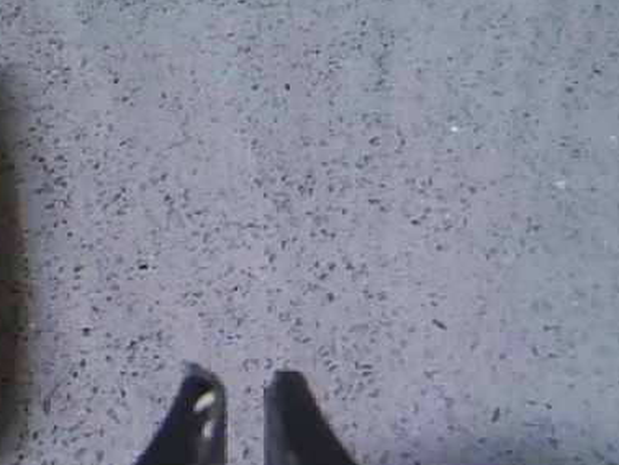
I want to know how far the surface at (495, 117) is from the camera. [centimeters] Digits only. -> 27.3
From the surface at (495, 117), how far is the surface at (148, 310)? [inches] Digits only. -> 5.2
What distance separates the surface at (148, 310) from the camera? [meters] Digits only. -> 0.236
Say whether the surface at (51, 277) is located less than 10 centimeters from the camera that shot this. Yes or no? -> no
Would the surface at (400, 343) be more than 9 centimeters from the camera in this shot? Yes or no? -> yes
